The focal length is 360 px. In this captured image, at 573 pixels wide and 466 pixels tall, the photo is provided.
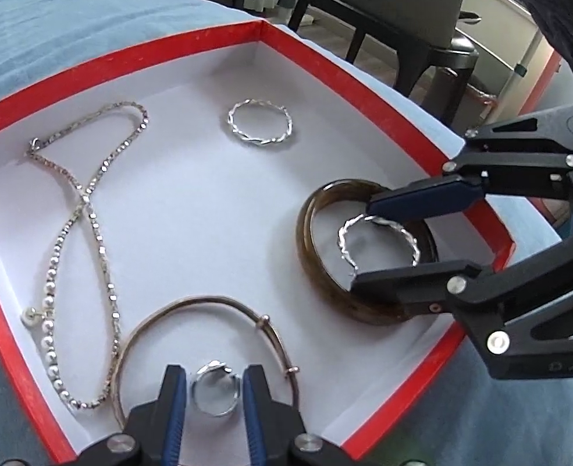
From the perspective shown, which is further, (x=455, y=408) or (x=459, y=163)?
(x=459, y=163)

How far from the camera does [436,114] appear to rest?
1.172m

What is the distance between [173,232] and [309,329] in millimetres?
71

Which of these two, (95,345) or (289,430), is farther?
(95,345)

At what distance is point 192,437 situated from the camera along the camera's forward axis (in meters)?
0.105

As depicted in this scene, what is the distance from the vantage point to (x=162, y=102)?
0.197 metres

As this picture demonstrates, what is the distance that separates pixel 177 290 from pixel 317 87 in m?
0.150

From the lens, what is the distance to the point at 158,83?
0.194m

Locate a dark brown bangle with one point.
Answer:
(307, 245)

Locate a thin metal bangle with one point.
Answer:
(195,300)

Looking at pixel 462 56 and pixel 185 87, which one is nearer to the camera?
pixel 185 87

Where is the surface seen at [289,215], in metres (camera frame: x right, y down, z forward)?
(0.001, -0.008, 0.170)

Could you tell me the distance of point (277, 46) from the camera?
8.42 inches

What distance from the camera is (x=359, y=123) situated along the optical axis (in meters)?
0.201

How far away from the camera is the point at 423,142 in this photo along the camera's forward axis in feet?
0.585

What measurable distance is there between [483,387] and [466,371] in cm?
1.3

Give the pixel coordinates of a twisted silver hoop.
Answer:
(344,233)

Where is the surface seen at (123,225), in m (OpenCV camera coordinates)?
(-0.071, -0.005, 0.146)

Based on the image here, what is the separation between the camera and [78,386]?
102 mm

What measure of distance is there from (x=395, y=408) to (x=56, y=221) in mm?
158

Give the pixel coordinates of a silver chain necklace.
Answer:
[80, 215]

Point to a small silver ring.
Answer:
(213, 396)
